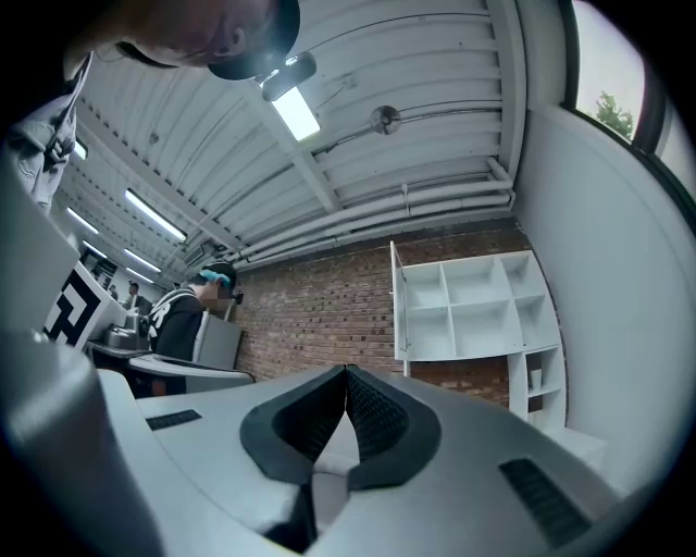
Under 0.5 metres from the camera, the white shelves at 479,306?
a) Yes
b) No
b)
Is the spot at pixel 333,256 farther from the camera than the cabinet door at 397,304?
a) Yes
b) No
a)
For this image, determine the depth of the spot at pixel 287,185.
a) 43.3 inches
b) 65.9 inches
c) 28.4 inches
b)
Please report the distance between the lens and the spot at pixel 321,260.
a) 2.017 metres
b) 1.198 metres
a)
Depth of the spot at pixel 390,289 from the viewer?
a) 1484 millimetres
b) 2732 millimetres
a)
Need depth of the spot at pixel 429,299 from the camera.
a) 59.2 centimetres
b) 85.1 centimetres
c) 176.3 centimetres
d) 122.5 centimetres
d)
